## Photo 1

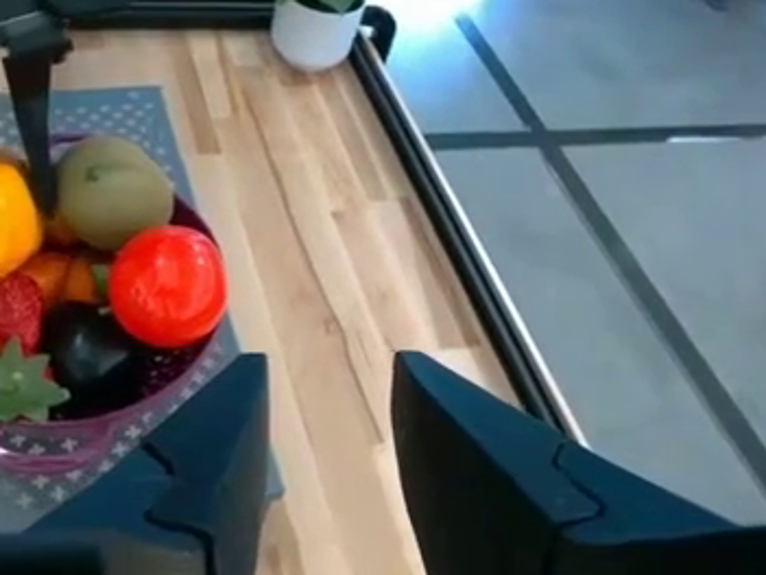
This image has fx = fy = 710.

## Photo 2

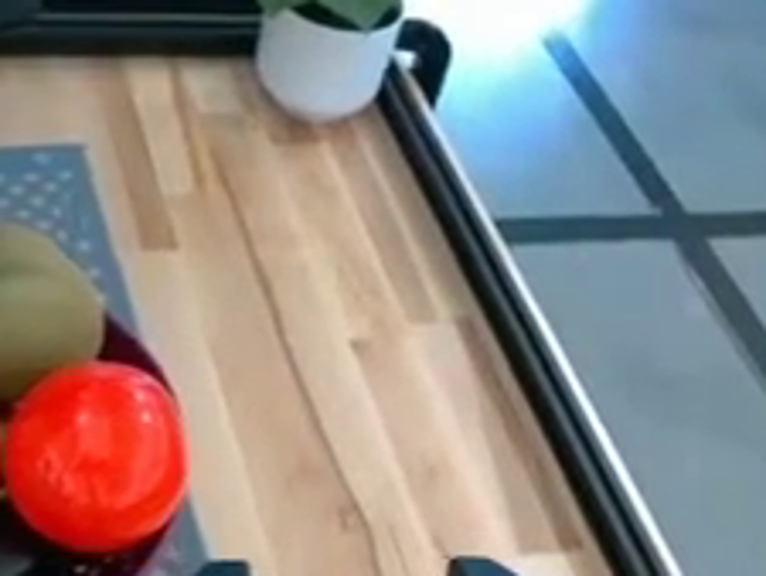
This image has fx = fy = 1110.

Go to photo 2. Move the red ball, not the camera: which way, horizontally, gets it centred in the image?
Right.
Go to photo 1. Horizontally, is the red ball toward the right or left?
Left.
